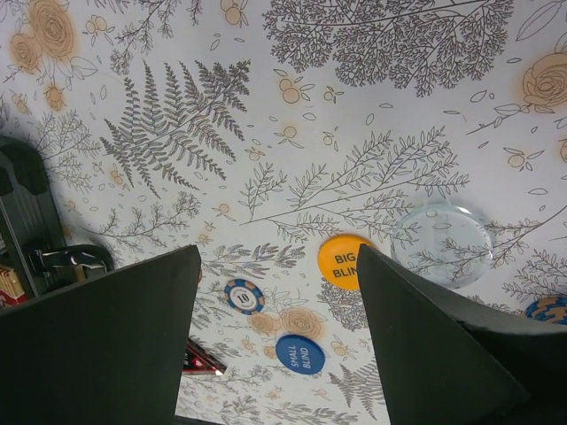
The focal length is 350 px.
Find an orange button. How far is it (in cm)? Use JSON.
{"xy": [339, 251], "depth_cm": 26.3}
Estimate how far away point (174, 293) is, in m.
0.125
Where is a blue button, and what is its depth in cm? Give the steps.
Position in the image: (298, 353)
Opposite edges: (277, 343), (323, 366)
Apparent size = √((323 - 277)² + (366 - 343)²) = 51 px
Actual size ≈ 4.8 cm
Distance = focal length · actual size / apparent size = 350 · 4.8 / 51 = 32.9 cm
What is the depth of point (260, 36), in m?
0.214
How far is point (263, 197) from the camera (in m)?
0.267
